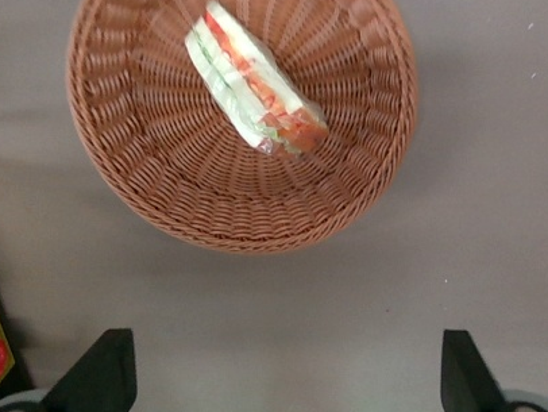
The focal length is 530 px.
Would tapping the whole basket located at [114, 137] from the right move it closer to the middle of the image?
No

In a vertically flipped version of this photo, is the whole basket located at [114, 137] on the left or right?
Left

